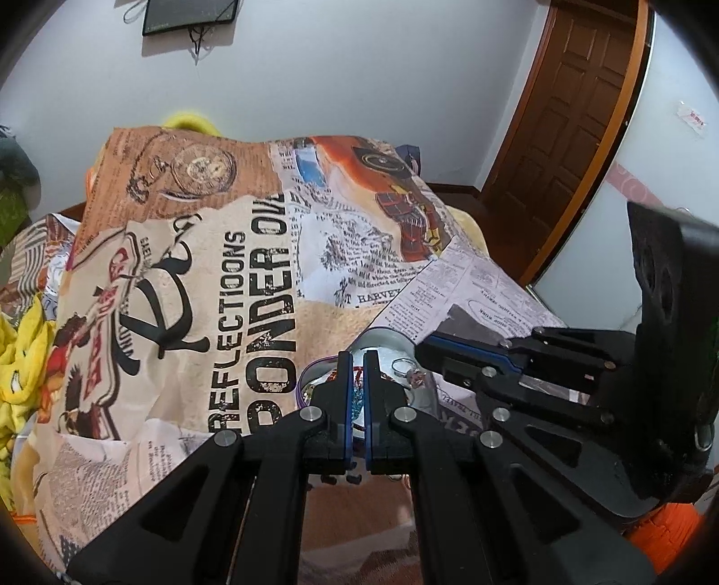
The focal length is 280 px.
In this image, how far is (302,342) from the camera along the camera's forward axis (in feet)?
0.699

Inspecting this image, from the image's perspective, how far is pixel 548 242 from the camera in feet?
3.331

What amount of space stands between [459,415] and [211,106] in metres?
1.351

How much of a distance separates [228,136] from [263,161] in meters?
0.742

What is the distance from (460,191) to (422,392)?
217.5 cm

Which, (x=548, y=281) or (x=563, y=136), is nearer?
(x=548, y=281)

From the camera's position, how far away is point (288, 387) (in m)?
0.192

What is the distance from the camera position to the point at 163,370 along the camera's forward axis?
156 mm

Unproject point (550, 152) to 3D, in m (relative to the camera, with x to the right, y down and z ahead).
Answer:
(1.255, -0.908, 1.349)

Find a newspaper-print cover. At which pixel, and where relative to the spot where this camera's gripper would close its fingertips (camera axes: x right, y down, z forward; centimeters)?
[251, 288], offset (-10.1, -3.6, 11.2)

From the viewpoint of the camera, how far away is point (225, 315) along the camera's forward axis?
0.720 ft

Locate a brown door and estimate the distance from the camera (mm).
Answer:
[570,134], 1163 mm

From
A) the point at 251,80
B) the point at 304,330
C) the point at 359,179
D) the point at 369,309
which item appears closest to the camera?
the point at 304,330

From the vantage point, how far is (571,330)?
130 mm

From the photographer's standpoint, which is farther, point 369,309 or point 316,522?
point 369,309

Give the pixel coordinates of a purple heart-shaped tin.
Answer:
[306,377]

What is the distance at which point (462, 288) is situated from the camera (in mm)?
311

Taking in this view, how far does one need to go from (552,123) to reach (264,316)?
6.687 ft

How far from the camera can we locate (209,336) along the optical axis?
0.202 metres

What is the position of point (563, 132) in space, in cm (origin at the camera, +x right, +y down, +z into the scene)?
(130.9, -101.4, 121.1)

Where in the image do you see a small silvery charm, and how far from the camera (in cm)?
(415, 377), 19.4 cm
